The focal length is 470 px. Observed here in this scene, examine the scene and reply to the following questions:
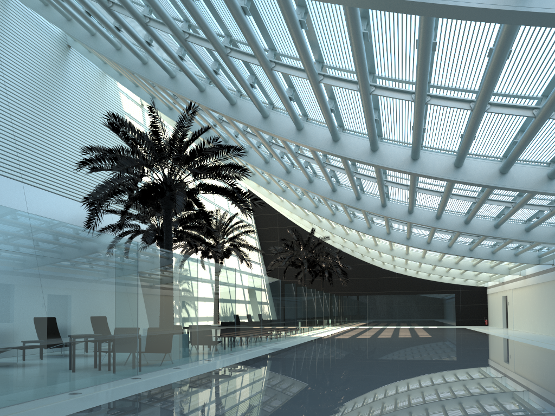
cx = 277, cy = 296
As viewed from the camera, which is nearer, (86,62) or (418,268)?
(86,62)

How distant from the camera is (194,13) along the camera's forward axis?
25.2ft

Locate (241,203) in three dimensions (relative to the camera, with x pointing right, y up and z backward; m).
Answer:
(-0.93, 2.43, -12.40)

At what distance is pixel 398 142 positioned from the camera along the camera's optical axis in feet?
36.3

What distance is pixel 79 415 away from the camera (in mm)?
5848

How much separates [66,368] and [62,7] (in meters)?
9.83

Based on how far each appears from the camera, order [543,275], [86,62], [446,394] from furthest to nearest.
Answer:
[543,275]
[86,62]
[446,394]

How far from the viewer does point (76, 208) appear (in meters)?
18.4

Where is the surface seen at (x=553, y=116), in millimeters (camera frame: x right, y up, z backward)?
(4356, 2842, -7469)

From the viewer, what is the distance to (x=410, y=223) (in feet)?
60.9

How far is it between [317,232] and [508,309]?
14323 millimetres

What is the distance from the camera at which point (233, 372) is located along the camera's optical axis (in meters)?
9.94

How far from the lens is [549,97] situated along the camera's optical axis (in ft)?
22.5

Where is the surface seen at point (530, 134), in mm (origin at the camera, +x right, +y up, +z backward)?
(4312, 2761, -8058)

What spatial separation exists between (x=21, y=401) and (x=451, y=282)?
123 feet

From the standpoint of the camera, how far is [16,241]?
253 inches

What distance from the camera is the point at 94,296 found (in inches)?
316

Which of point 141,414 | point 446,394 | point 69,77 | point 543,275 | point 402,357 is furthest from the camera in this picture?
point 543,275

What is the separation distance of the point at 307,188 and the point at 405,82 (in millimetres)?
9647

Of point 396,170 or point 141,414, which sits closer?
point 141,414

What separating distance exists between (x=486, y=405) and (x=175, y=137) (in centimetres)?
1032

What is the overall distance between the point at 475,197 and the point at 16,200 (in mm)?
14299

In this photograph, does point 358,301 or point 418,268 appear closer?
point 418,268
